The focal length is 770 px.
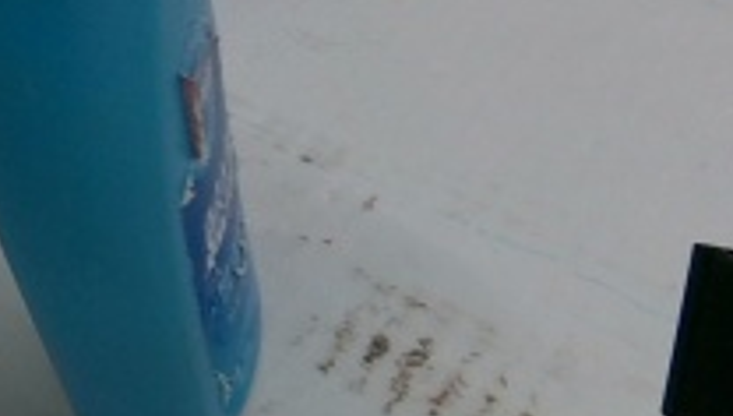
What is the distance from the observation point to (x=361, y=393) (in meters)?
0.217

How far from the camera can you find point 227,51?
333 mm

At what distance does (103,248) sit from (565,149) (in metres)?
0.200

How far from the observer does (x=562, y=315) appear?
0.241 meters

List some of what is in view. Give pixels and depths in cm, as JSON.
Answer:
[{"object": "bottle", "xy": [86, 121], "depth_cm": 11.9}]

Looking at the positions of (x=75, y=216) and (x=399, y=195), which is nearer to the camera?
(x=75, y=216)

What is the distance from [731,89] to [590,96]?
0.052 meters

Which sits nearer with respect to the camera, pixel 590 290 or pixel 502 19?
pixel 590 290

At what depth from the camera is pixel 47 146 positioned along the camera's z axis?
0.119 metres

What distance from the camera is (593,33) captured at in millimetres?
348

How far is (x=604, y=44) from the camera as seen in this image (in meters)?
0.343

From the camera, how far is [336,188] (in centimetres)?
27.5

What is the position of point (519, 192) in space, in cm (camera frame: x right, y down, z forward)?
(5.1, -0.5, 27.8)

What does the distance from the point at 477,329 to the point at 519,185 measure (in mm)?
66

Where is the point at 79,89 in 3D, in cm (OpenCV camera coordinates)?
(-4.5, -1.9, 11.5)

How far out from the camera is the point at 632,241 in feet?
0.865

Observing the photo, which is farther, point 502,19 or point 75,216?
point 502,19
